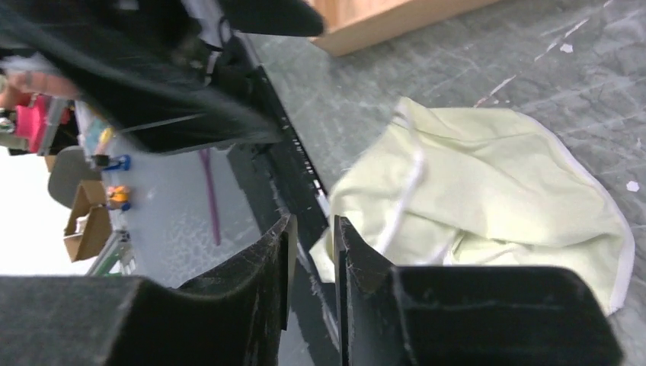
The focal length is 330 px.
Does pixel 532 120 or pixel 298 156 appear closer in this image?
pixel 532 120

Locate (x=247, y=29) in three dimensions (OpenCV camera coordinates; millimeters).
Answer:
(-56, -105, 228)

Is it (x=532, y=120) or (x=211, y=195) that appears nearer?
(x=532, y=120)

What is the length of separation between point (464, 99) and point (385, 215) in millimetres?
127

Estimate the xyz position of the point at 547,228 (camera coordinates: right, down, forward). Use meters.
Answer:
(0.168, 0.036, 0.253)

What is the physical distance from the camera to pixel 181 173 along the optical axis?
23.26 inches

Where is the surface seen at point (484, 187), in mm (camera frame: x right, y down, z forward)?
(129, 5, 274)

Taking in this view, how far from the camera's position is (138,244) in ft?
2.262

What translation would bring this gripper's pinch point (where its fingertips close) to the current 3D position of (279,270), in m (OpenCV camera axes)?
(-0.010, 0.010, -0.041)

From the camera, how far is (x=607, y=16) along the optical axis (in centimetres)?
23.8

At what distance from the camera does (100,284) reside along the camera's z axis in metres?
0.034

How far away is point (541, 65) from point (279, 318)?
278 mm

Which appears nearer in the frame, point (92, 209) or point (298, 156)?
point (298, 156)

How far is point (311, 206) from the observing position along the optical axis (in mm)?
401

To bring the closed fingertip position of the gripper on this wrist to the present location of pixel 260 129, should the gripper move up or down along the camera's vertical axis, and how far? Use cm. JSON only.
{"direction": "up", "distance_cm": 4.5}

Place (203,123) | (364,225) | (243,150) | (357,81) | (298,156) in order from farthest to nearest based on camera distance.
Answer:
(243,150) > (298,156) > (357,81) > (364,225) > (203,123)

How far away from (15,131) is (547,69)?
1539 mm

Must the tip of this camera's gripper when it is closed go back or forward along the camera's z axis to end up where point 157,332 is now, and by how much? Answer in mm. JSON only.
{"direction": "back", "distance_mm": 112}

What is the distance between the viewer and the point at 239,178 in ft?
1.593

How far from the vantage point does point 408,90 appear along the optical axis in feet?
1.089

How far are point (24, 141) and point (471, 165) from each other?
4.926ft

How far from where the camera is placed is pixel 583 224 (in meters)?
0.240

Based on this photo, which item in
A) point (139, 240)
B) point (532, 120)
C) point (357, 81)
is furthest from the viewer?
point (139, 240)

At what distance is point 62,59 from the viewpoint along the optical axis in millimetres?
133

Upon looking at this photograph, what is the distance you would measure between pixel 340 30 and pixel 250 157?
0.726ft

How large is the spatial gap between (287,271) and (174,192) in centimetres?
54.6

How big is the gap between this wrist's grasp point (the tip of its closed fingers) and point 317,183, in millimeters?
250
